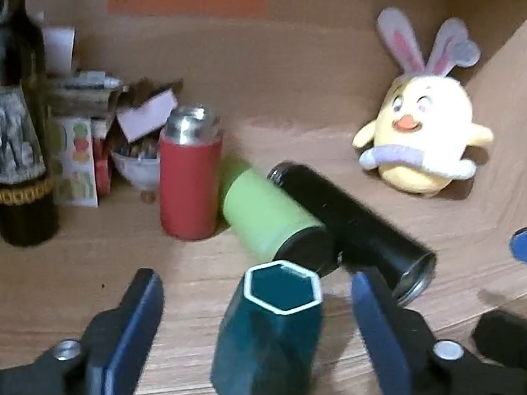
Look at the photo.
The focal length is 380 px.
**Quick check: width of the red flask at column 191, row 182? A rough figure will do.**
About 6 centimeters across.

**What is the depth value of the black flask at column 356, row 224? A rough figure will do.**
Estimated at 34 centimeters.

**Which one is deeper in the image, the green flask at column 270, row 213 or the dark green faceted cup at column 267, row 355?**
It would be the green flask.

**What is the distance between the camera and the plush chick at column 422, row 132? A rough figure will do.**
48 centimeters, roughly.

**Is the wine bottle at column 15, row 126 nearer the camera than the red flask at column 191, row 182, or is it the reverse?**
Looks like the wine bottle.

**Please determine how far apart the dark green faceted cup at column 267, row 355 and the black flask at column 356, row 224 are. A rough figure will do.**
approx 18 centimeters

